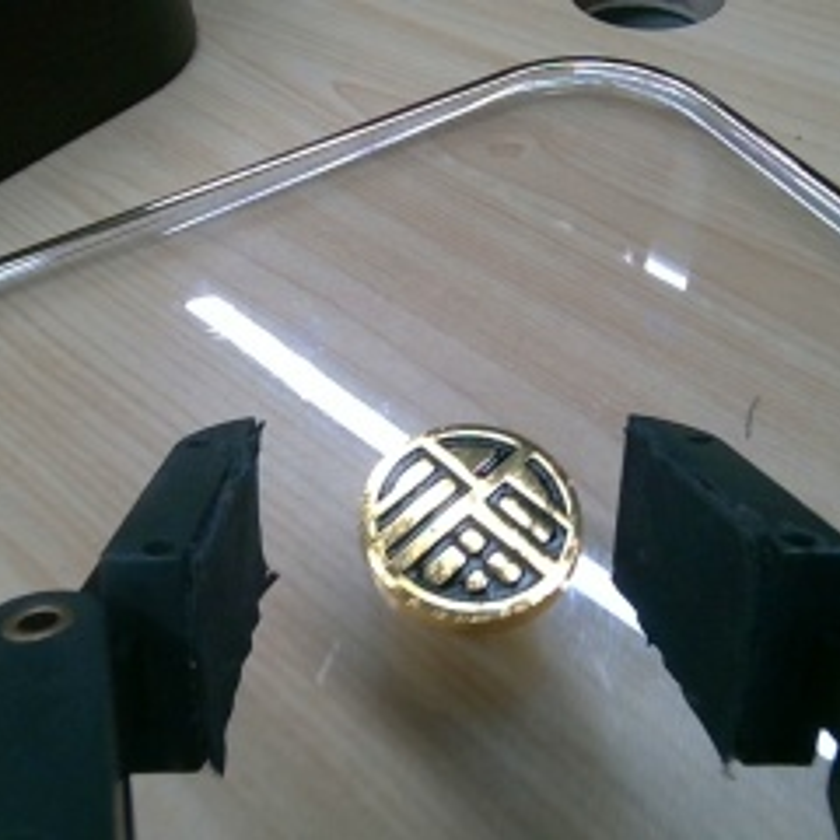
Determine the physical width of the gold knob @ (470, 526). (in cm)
3.1 cm
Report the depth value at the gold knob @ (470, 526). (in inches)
4.4 in
